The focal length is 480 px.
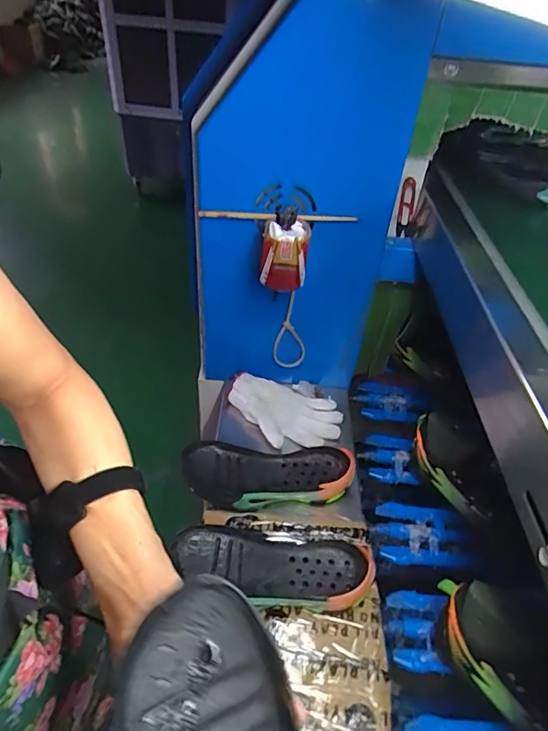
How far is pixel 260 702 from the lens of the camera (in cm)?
27.4

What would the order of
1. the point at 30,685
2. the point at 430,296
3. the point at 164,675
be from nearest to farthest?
the point at 164,675 < the point at 30,685 < the point at 430,296

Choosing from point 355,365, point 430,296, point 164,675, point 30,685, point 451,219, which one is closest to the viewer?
point 164,675

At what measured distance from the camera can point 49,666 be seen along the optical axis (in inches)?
14.40

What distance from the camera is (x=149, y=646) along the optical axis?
0.268 metres

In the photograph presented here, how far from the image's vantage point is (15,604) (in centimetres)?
34.7

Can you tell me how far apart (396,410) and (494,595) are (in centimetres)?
40.9

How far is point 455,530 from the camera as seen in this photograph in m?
0.738

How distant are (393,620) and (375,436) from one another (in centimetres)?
30.3

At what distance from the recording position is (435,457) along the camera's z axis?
2.430ft

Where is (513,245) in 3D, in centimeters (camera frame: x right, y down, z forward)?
(34.6, -17.3, 68.8)

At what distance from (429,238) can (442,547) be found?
1.524 ft

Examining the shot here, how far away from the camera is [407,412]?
91.0 cm

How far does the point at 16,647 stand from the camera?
1.076 ft

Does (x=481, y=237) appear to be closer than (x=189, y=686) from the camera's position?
No

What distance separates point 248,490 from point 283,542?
0.089 meters

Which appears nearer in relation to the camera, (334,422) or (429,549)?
(429,549)

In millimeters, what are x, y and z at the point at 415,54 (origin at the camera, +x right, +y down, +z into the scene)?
(164, -363, 552)

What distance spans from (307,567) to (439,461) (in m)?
0.264

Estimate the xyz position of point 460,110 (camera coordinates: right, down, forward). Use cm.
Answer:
(25.7, -35.1, 65.2)

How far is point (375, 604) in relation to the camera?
2.025 feet

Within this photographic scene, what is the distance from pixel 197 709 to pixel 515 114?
2.357ft

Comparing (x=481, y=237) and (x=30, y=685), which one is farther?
(x=481, y=237)
